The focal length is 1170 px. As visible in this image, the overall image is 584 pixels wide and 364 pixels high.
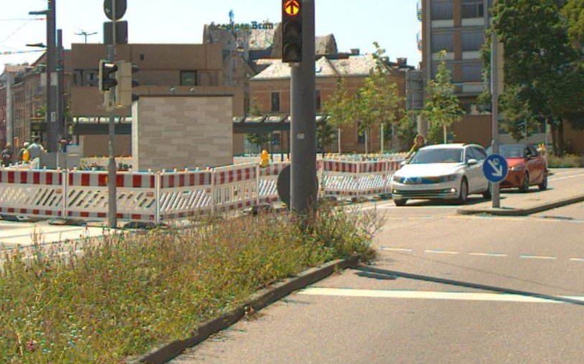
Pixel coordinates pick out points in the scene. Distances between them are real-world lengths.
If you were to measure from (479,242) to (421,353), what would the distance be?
967 cm

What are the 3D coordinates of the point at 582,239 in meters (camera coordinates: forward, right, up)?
(18.72, 4.65, -0.87)

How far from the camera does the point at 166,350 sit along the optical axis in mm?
8276

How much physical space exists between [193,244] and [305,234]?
13.3 ft

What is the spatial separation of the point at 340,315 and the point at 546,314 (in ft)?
6.15

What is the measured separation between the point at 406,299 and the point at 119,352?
4603 mm

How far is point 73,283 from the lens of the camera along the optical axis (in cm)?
965

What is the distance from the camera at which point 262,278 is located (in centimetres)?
1178

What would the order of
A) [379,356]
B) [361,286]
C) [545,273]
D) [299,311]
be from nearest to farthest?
[379,356] → [299,311] → [361,286] → [545,273]

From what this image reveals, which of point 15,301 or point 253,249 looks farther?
point 253,249

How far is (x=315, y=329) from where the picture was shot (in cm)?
974

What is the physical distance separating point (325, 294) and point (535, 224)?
35.5 feet

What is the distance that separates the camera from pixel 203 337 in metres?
9.10

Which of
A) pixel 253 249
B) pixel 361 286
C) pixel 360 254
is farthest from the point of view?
pixel 360 254

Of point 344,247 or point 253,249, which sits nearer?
point 253,249

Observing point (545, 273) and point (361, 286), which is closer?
point (361, 286)

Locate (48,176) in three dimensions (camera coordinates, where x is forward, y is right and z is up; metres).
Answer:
(24.45, -5.10, 0.12)

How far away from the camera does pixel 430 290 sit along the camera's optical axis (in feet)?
40.4

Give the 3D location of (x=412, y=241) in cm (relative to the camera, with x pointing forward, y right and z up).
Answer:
(1829, 188, -88)

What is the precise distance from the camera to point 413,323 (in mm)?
10092

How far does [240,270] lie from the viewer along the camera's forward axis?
11368 mm

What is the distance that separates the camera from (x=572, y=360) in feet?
28.2

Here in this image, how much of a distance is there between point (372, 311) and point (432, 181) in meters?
18.4
